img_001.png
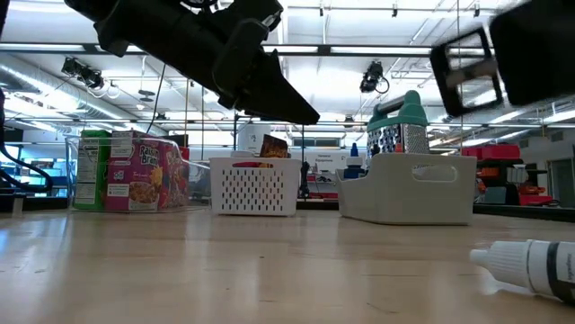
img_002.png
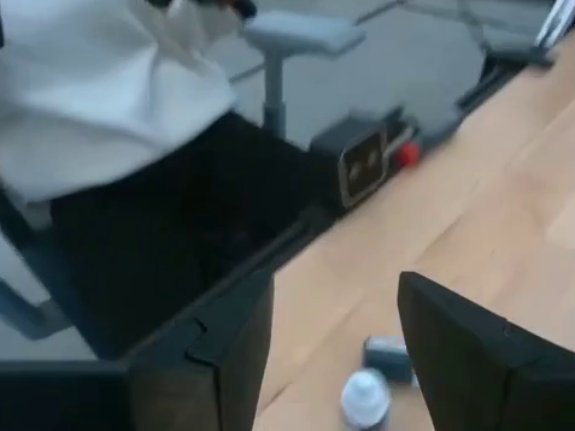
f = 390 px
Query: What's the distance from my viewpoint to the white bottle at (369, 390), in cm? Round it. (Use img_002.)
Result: The camera is 14 centimeters from the white bottle at (369, 390).
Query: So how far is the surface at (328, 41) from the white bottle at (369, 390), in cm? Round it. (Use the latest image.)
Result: Close to 60 centimeters.
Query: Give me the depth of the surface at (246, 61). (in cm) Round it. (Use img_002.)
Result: Depth: 223 centimeters.
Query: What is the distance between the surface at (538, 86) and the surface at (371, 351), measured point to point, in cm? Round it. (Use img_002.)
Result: I'd say 31 centimeters.
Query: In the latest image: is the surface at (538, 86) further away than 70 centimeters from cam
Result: No.
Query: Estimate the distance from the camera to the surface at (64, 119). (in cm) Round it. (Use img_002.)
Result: Its depth is about 57 centimeters.
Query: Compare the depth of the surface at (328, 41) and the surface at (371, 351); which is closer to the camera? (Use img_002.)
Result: The surface at (371, 351) is the nearer one.
